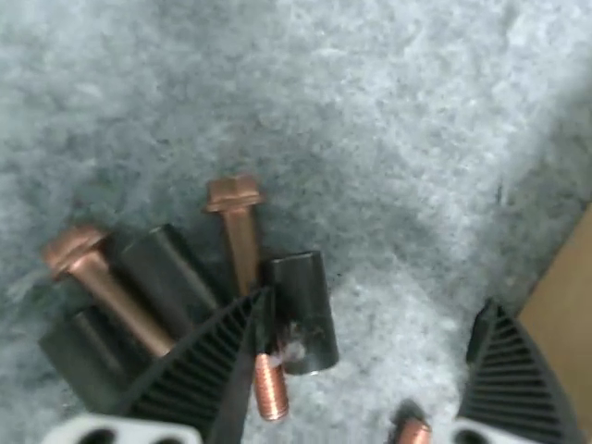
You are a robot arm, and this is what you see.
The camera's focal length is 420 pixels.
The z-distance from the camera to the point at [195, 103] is 0.13 m.
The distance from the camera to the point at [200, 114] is 0.13 m.
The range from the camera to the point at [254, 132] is 0.13 m.
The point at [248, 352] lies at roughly 0.10 m from the camera.
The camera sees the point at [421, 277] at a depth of 0.14 m.
